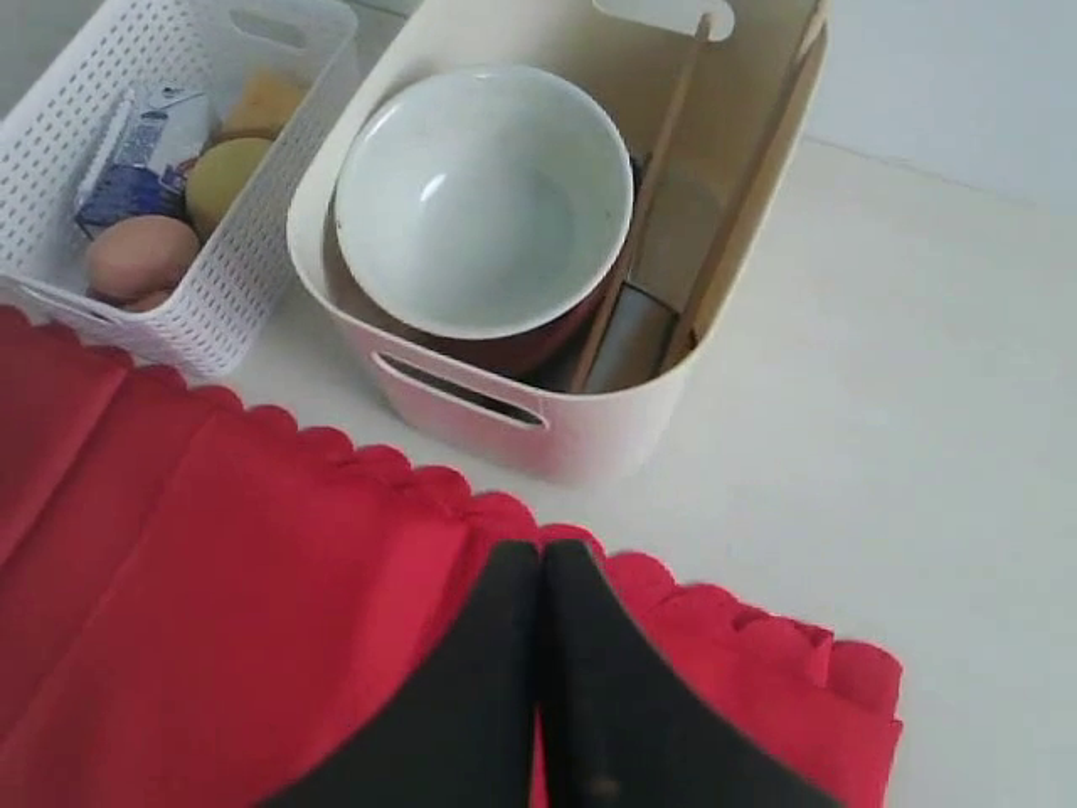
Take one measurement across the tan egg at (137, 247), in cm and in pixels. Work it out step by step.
Physical size ≈ 4.0 cm
Endpoints: (128, 219), (153, 290)
Apparent size = √((153 - 128)² + (290 - 219)²) = 75 px
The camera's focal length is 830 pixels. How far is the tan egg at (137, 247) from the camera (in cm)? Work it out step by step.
Depth = focal length · physical size / apparent size = 830 · 4.0 / 75 = 44.3 cm
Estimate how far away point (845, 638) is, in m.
0.392
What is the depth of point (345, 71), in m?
0.468
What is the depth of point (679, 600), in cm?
40.0
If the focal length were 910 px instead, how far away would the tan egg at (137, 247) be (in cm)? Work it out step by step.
Depth = focal length · physical size / apparent size = 910 · 4.0 / 75 = 48.5 cm
